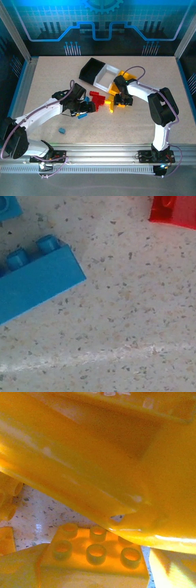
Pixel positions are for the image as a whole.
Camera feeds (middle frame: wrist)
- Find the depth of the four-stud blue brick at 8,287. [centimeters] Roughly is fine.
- about 15 cm
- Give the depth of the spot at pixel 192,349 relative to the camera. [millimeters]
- about 213 mm
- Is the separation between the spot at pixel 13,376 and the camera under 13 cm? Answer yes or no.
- no
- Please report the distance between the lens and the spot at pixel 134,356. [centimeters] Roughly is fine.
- about 20 cm
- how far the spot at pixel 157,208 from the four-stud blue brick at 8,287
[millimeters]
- about 93 mm
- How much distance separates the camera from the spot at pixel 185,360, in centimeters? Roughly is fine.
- about 21 cm
